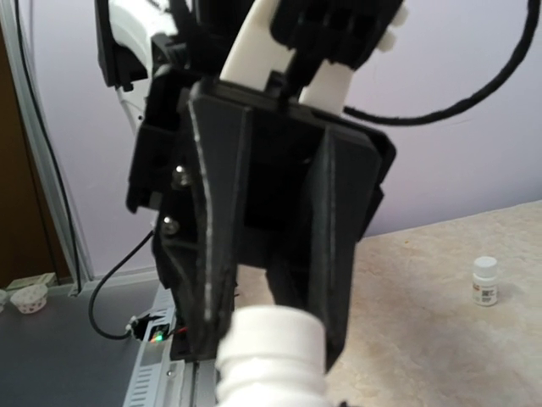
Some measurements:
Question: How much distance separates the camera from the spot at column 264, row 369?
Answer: 8.5cm

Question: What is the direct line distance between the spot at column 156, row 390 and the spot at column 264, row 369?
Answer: 45.2cm

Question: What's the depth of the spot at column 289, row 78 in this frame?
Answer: 15.7cm

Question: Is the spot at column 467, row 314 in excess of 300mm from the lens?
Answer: yes

